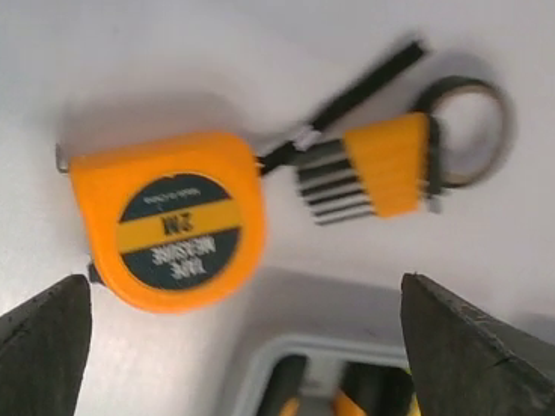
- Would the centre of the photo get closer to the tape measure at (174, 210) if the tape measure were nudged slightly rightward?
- yes
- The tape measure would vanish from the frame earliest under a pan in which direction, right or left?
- right
